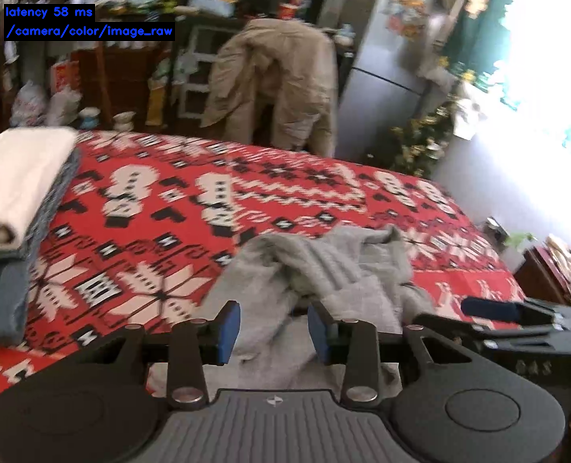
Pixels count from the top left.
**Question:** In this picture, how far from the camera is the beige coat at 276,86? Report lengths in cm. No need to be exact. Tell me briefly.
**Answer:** Looks like 110 cm.

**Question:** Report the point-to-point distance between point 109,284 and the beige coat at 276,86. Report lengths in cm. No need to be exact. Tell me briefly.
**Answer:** About 108 cm.

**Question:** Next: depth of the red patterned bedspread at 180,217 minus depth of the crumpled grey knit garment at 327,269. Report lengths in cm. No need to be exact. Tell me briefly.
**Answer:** Close to 8 cm.

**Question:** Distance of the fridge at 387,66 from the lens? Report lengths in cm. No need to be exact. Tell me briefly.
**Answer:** Depth: 146 cm.

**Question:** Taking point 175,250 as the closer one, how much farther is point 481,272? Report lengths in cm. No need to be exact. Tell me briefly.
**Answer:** Close to 15 cm.

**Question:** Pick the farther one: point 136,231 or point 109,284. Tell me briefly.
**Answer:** Point 136,231 is farther.

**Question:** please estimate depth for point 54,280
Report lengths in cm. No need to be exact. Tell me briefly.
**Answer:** Around 22 cm.

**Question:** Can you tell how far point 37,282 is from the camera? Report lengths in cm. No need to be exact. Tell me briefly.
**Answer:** I'd estimate 21 cm.

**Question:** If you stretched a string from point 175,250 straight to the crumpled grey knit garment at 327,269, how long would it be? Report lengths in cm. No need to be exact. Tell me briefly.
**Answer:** I'd say 16 cm.

